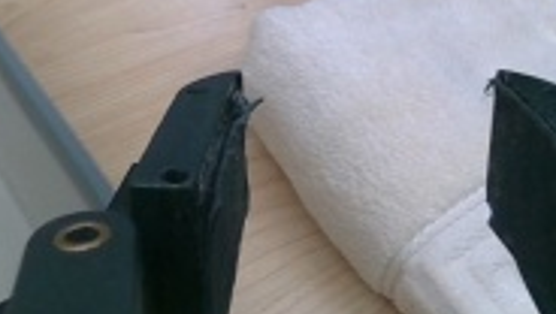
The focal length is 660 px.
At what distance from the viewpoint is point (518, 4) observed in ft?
0.94

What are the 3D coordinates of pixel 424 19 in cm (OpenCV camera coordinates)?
(6.1, -5.7, 26.5)

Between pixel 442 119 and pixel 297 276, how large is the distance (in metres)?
0.08

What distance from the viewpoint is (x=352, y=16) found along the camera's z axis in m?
0.26

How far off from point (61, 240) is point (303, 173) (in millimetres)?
174

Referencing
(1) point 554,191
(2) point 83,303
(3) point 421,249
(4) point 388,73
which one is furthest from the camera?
(4) point 388,73

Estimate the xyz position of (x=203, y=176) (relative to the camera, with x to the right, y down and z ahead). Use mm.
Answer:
(-9, 2, 78)

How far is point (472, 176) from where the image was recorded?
0.22m

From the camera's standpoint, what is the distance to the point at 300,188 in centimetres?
24.6

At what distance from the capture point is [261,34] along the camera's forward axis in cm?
25.6

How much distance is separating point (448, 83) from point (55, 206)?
143mm

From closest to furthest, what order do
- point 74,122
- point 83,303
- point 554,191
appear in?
point 83,303, point 554,191, point 74,122

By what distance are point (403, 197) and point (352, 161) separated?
0.02 metres

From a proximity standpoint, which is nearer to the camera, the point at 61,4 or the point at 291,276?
the point at 291,276

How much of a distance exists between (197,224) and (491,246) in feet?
0.53

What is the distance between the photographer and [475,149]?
8.89 inches

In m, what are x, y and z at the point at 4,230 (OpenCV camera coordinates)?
(-0.100, 0.027, 0.249)

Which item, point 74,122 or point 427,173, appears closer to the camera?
point 427,173

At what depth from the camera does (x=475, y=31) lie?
269 mm

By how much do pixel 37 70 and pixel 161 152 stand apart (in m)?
0.25

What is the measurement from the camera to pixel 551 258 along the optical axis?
8.3 centimetres

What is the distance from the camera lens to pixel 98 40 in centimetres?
32.3

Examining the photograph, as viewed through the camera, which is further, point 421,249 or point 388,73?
point 388,73
